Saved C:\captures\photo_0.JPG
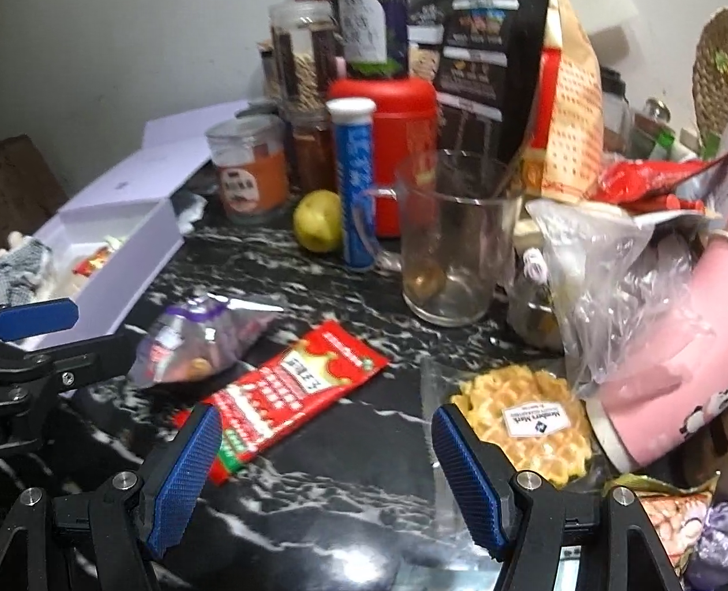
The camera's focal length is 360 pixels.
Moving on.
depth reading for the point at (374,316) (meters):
0.275
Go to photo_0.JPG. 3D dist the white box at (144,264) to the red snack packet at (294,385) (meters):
0.216
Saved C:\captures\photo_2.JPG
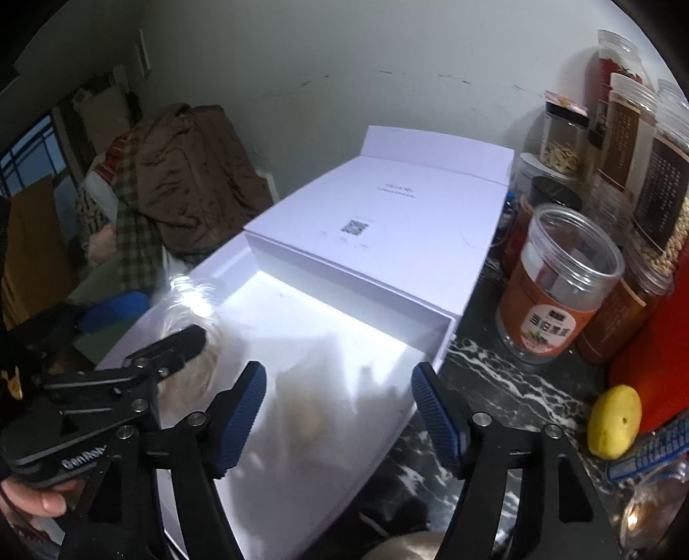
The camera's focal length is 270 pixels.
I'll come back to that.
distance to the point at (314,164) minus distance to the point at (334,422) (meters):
0.406
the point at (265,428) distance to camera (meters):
0.176
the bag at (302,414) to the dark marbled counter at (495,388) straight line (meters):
0.153
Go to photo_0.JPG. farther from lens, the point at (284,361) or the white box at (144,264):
white box at (144,264)
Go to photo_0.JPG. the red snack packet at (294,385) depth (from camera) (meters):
0.214
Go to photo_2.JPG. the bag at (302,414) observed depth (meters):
0.183
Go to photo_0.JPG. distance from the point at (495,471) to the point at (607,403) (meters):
0.129
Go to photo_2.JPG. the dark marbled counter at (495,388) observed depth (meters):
0.175
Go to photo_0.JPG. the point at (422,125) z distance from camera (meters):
0.281
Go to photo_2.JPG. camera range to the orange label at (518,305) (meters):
0.171
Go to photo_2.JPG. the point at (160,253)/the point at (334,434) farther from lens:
point at (160,253)
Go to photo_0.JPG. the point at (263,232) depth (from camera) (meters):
0.371
